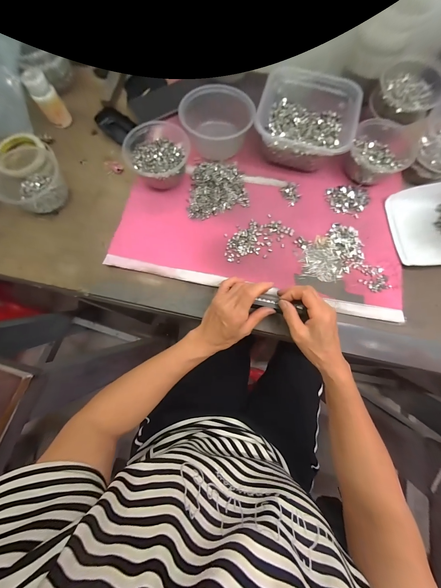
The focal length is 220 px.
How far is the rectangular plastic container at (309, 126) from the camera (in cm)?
42.6
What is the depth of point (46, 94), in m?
0.427
